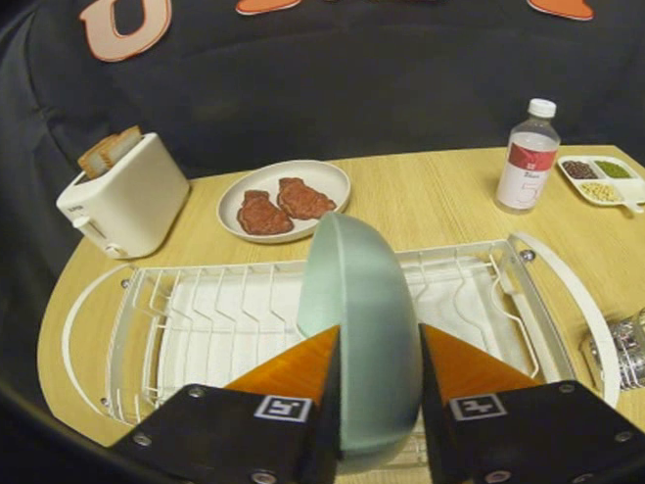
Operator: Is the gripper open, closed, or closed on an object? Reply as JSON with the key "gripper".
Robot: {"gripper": "closed on an object"}
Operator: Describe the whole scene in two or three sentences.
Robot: A light wooden table stands in front of a dark cloth backdrop with parts of orange-edged letters at the top. On it are a white toaster with bread, a plate with two brown pieces that look like meat, a bottle with a red and white label, a divided tray of small items and a white wire dish rack. In the foreground, a gripper with orange and black fingers holds a pale green bowl on its side.
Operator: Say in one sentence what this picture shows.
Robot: A gripper holds a pale green bowl over a white dish rack on a wooden table, with a toaster, a plate of meat and a bottle nearby.
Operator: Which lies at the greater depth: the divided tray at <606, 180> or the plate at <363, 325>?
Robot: the divided tray
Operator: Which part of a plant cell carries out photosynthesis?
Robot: The chloroplast
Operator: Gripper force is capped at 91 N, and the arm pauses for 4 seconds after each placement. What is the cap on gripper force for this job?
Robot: 91 N
